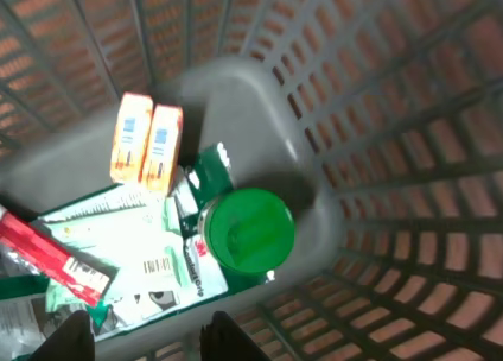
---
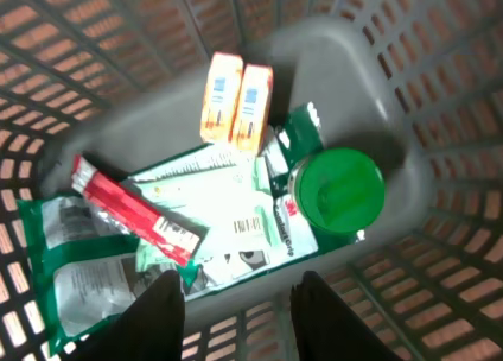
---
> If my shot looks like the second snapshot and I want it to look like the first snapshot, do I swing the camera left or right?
right
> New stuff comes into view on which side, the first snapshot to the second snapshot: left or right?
left
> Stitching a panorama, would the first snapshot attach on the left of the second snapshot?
no
